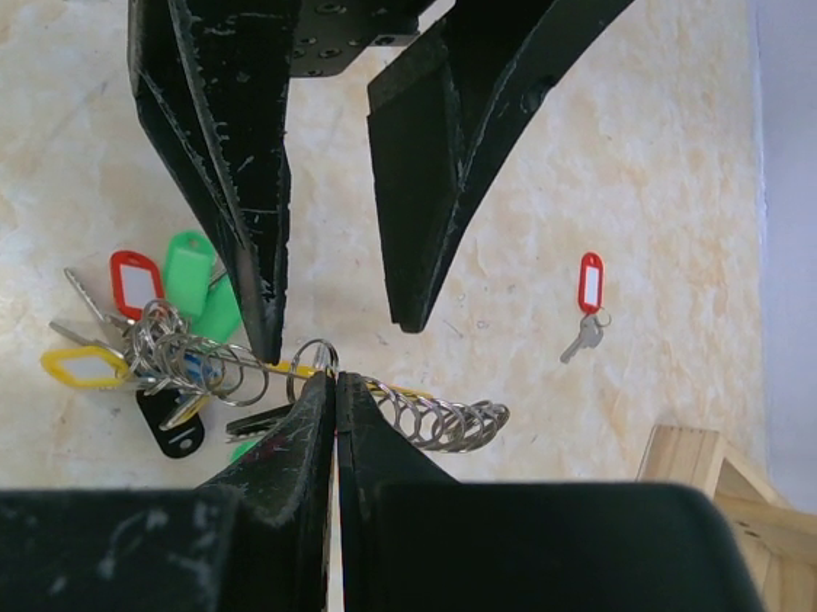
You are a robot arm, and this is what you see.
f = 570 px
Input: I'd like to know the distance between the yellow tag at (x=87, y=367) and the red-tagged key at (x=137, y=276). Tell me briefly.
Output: Looks like 4.6 cm.
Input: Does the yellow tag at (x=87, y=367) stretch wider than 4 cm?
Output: no
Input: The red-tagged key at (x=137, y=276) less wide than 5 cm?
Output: yes
